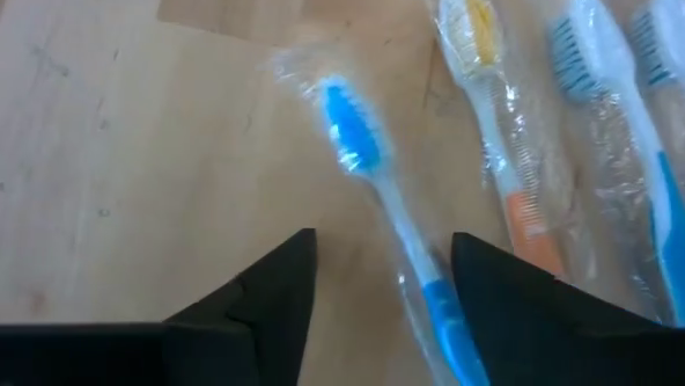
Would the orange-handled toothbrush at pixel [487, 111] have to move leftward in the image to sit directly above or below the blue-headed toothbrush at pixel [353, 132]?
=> yes
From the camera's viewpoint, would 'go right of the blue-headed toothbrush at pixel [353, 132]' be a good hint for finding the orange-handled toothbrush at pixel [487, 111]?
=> yes
